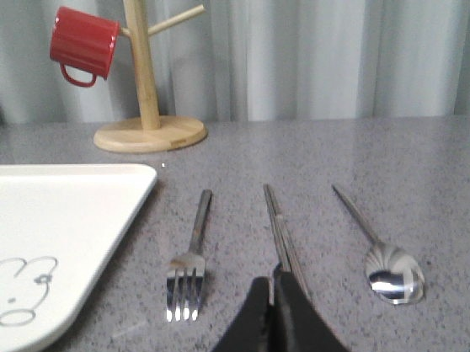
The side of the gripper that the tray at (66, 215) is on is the left.
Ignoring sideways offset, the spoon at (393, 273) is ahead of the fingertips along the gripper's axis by 0.14 m.
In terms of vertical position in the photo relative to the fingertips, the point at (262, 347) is further down.
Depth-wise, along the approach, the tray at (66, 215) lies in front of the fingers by 0.24 m.
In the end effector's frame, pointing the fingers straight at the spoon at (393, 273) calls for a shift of 0.08 m right and 0.07 m down.
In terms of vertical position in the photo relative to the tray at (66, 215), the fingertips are further down.
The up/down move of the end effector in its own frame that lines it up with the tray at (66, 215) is 0.08 m down.
